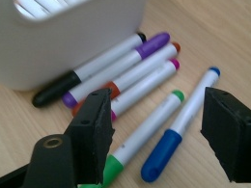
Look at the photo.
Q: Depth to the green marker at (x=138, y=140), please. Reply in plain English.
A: Depth: 18.0 centimetres.
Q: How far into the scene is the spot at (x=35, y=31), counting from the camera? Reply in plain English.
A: Somewhere near 14.4 centimetres.
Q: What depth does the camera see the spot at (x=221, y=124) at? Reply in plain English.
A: Its depth is about 8.1 centimetres.
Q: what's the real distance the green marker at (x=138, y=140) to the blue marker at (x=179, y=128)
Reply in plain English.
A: Straight line: 3.8 centimetres.
